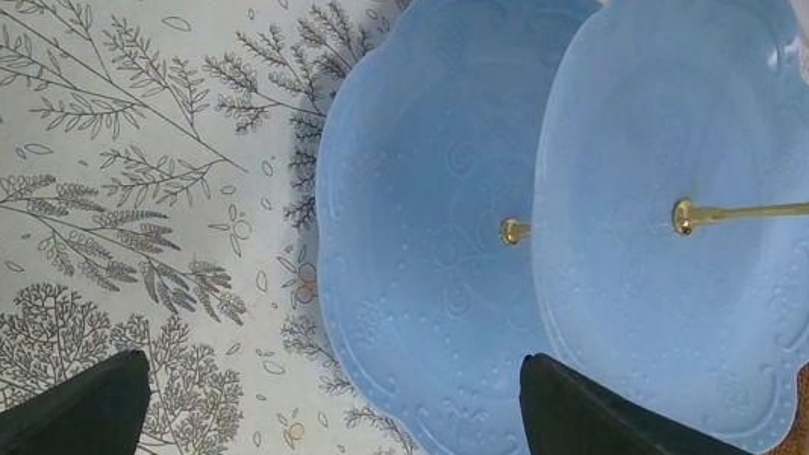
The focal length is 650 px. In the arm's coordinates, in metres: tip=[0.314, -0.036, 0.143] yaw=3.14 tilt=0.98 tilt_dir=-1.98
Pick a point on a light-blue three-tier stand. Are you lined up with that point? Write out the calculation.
Light-blue three-tier stand: pixel (443, 214)
Where the gripper would land if lowered straight down: (169, 324)
Offset right in the picture: about 0.137 m
Offset up in the picture: about 0.051 m
Picture right, in the arm's axes = (cos(yaw), sin(yaw)) = (cos(3.14), sin(3.14)) = (-1.000, 0.002)
Picture up, in the arm's axes = (-sin(yaw), cos(yaw)) = (-0.002, -1.000)
Move = offset right * picture right + offset up * picture up = 0.137 * (-1.000, 0.002) + 0.051 * (-0.002, -1.000) = (-0.137, -0.051) m
Target = tip + move = (0.314, -0.036) + (-0.137, -0.051) = (0.177, -0.087) m
Distance to move = sqrt((-0.137)^2 + (-0.051)^2) = 0.146 m
Lined up (within 0.02 m)? 0.146 >= 0.02, so no
